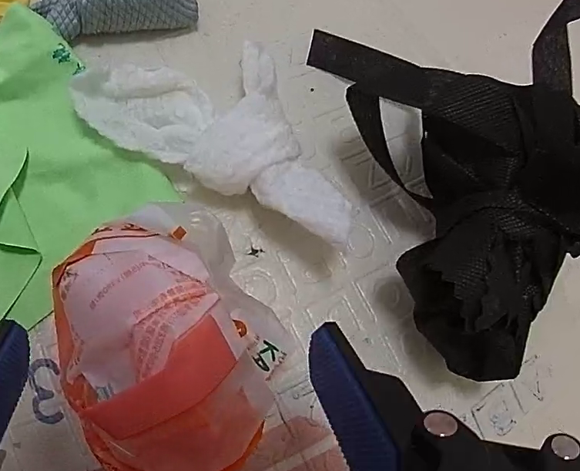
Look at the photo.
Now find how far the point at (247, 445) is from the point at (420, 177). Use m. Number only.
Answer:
0.14
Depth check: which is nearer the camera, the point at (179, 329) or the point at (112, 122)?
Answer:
point at (179, 329)
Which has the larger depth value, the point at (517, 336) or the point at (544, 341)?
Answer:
point at (544, 341)
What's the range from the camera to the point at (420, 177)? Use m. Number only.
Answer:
0.22
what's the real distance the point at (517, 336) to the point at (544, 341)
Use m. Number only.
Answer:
0.06
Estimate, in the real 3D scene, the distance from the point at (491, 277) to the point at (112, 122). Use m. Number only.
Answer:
0.15
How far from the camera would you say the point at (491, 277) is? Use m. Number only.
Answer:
0.15
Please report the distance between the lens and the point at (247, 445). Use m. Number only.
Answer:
0.13
